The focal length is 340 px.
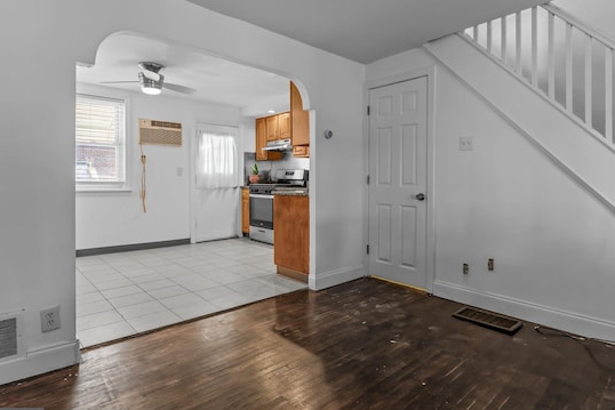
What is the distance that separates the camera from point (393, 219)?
369 cm

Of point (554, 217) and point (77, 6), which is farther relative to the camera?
point (554, 217)

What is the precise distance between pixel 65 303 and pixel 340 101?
2946 millimetres

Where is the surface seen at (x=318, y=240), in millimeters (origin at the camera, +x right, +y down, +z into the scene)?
(125, 367, 3590)

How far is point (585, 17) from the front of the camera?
2744mm

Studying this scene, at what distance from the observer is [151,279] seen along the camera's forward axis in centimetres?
407

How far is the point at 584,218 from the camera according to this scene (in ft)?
7.82

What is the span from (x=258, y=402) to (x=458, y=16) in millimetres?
3088

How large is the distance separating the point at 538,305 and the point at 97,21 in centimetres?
378

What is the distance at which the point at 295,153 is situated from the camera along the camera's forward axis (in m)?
4.91

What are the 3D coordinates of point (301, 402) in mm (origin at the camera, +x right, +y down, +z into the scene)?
(-25, 1008, 1793)

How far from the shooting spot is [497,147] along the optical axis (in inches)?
111

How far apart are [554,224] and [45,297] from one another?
3.51 meters

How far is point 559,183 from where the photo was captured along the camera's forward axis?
2486mm

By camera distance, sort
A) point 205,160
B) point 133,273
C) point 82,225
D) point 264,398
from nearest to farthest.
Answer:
point 264,398
point 133,273
point 82,225
point 205,160

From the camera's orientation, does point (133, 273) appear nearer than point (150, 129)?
Yes

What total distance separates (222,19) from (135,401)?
2.68 metres

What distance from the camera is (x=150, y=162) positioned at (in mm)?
5713

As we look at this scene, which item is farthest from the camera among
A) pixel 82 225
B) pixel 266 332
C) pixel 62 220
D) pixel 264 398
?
pixel 82 225

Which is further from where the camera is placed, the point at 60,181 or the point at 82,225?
the point at 82,225

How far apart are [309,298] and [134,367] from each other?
1.58 metres

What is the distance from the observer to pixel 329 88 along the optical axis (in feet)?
11.8

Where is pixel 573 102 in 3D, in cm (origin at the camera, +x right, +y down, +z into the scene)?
(233, -90, 279)
